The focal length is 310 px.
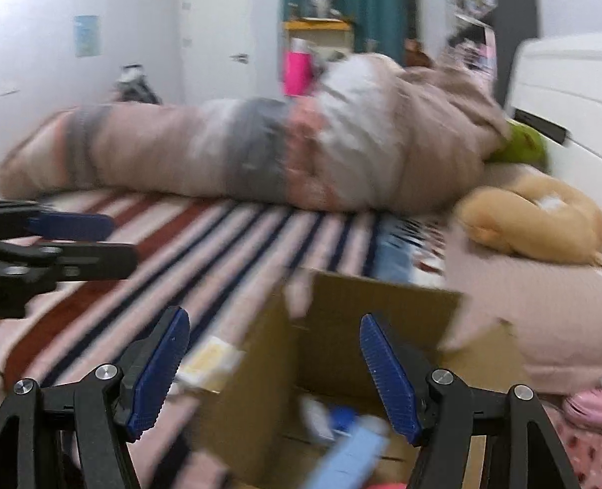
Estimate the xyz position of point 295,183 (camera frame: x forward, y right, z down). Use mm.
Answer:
(684, -11, -138)

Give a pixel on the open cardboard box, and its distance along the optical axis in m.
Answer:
(351, 308), 0.244 m

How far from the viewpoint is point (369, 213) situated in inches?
28.53

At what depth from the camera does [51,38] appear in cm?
137.6

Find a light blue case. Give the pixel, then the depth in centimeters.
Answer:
(347, 462), 18.7 centimeters

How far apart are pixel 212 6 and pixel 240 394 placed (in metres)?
3.699

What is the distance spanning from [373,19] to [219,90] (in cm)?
187.0

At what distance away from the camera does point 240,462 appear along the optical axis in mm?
170

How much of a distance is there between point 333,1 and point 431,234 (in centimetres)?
260.7

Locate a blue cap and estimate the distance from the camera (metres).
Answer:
[344, 418], 0.279 metres

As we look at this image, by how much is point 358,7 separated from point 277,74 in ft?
3.662

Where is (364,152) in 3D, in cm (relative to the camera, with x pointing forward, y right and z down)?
(58.2, 12.9, -18.1)

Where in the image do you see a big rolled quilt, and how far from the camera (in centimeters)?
(247,154), 66.4 centimeters

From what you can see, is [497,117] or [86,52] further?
[86,52]

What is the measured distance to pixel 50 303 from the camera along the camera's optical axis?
1.274ft

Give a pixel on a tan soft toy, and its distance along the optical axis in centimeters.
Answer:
(531, 219), 39.6 centimeters

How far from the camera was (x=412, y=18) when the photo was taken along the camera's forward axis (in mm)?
2159

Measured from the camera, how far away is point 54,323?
357mm

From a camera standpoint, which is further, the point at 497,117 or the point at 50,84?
the point at 50,84

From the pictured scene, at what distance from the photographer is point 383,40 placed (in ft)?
7.452

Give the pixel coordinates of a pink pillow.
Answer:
(536, 308)

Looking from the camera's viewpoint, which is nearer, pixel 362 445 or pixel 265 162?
pixel 362 445

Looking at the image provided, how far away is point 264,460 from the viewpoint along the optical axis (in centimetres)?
22.4
